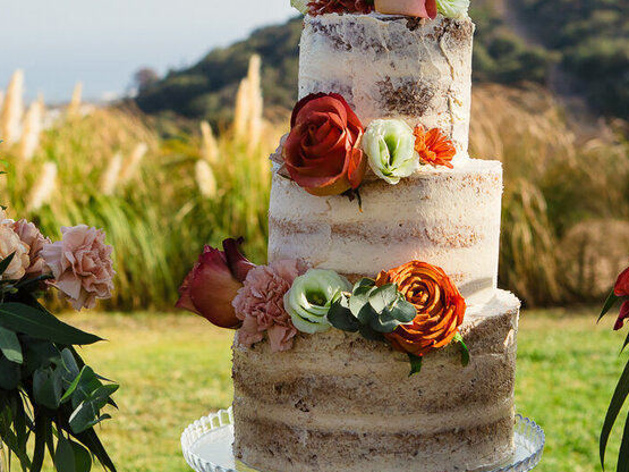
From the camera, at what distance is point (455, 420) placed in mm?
2676

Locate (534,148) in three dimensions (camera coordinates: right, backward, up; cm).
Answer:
(172, -968, 69)

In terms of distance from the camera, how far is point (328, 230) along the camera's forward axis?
270 cm

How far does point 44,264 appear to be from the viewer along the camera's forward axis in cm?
249

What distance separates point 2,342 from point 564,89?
874 inches

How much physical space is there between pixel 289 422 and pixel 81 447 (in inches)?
18.2

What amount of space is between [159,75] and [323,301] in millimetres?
20131

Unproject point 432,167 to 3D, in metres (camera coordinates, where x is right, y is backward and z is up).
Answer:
(0.26, -2.73, 0.15)

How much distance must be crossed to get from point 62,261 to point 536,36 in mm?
23436

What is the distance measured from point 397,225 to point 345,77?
0.35 metres

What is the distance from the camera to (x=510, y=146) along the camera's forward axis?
9627 millimetres

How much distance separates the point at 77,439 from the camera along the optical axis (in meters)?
2.51

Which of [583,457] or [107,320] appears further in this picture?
[107,320]

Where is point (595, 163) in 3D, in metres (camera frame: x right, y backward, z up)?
(2.23, -9.79, 0.57)

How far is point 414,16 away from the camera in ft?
8.88

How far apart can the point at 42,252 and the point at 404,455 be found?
87cm

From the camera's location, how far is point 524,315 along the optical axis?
924cm

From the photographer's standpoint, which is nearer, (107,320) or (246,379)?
(246,379)

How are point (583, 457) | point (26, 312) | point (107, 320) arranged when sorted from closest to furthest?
point (26, 312)
point (583, 457)
point (107, 320)

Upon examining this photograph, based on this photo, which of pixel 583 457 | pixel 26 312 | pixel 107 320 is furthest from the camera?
pixel 107 320

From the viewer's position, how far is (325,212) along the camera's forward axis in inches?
106

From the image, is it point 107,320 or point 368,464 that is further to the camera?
point 107,320

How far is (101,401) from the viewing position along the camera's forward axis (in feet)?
7.84
